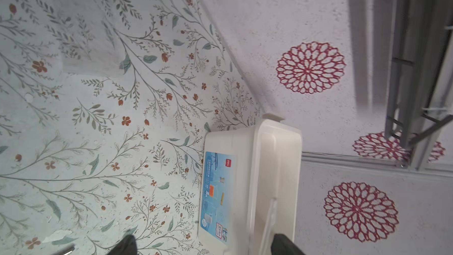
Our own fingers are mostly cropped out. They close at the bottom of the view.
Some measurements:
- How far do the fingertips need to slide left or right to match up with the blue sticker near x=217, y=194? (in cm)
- Around 2.6 cm right.
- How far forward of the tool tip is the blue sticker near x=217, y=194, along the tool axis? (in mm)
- 244 mm ahead.
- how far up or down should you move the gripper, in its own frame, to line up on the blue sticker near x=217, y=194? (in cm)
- You'd move 18.1 cm down.
